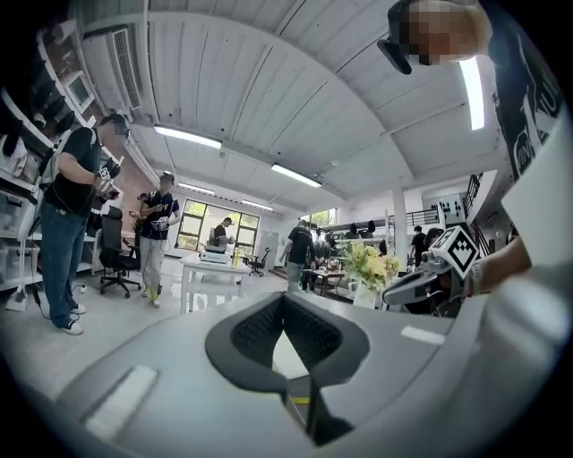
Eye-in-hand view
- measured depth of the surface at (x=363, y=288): 1.2 feet
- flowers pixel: (x=372, y=265)
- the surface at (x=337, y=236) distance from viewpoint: 12.2 feet
